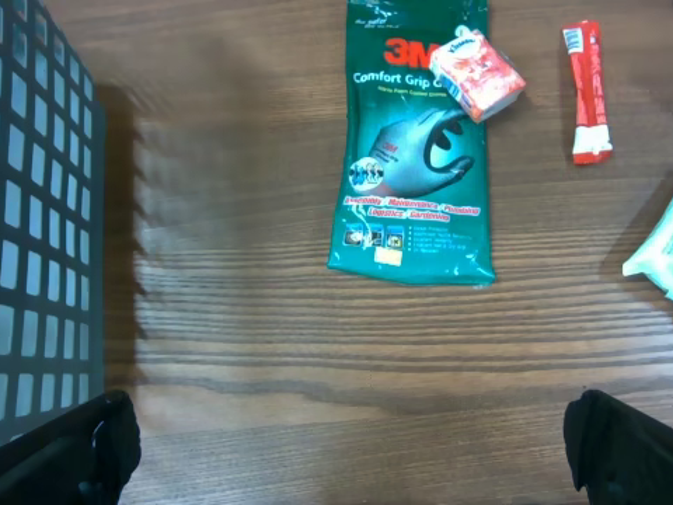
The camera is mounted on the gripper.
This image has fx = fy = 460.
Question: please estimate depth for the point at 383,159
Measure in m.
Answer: 0.394 meters.

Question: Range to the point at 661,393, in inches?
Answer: 14.0 inches.

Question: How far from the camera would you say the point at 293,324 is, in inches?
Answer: 15.3 inches.

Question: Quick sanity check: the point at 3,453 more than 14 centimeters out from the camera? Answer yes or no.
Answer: No.

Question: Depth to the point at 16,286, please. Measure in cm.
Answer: 26.6 centimeters.

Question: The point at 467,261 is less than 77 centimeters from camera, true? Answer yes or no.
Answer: Yes.

